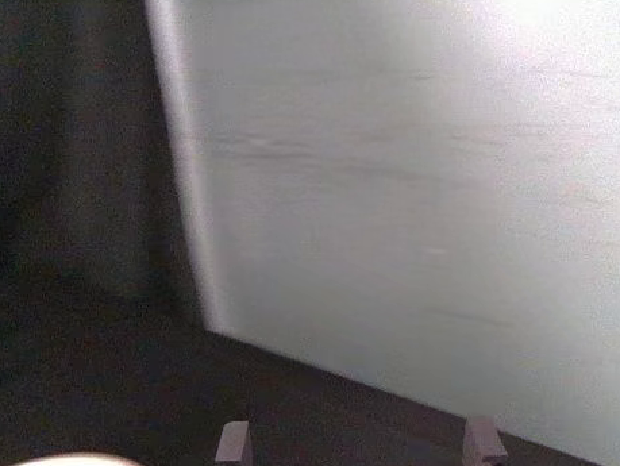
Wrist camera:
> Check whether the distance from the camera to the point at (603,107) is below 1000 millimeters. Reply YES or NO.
YES
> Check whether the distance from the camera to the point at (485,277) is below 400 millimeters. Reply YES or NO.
NO
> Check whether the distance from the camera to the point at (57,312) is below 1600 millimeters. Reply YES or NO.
YES
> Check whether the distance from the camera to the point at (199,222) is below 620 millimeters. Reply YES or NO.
NO
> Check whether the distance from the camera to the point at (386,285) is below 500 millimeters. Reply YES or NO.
NO
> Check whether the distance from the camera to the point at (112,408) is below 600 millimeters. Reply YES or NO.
YES
